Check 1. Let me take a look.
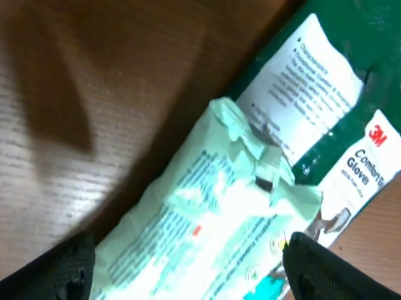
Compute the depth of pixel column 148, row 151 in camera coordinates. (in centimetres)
12.3 centimetres.
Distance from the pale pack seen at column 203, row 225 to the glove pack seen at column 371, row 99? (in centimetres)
11.0 centimetres.
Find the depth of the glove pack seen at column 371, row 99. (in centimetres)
14.5 centimetres.
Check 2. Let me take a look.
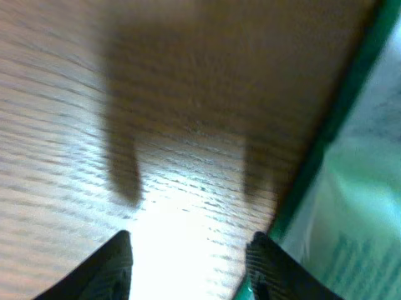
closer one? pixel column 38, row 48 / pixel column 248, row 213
Pixel column 38, row 48.
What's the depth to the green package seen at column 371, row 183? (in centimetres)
10.2 centimetres.
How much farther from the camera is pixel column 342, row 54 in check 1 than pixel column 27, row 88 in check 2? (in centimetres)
4.6 centimetres.
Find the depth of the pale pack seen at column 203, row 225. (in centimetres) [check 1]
11.3 centimetres.
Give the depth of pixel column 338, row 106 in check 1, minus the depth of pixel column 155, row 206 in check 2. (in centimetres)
3.2 centimetres.
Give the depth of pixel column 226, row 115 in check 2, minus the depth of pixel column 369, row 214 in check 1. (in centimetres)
-11.1 centimetres.
